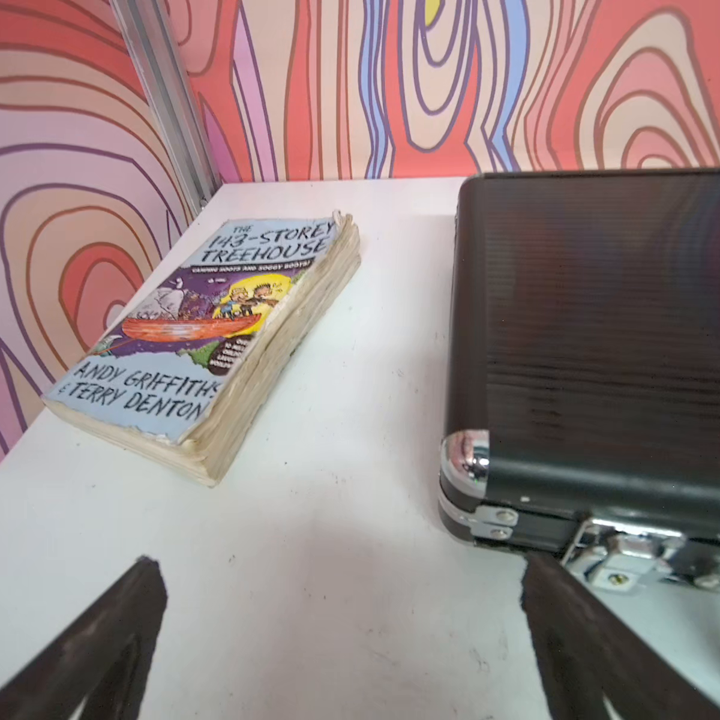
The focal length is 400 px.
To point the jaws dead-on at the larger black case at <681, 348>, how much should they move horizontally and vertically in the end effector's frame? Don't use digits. one hundred thirty-one millimetres right, twenty-one millimetres up
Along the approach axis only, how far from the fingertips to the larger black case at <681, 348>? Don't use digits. seventy-five millimetres
